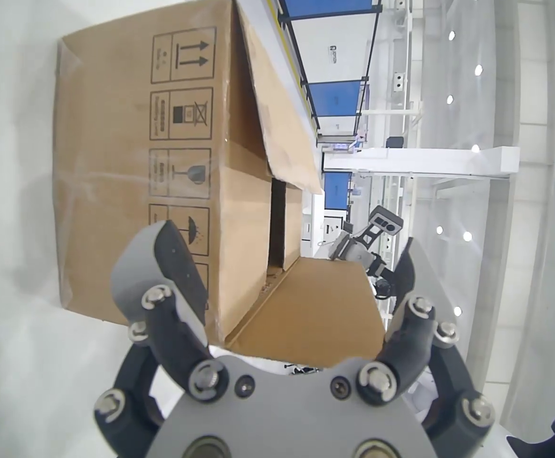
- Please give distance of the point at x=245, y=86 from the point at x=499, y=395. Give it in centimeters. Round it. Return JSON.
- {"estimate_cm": 731}
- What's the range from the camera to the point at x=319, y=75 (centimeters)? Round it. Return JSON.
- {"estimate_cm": 347}
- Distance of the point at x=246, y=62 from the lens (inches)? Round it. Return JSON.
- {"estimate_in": 6}
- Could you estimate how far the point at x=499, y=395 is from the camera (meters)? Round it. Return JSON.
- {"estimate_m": 4.19}
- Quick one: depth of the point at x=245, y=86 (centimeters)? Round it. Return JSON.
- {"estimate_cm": 16}
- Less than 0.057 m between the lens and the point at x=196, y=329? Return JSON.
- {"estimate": false}
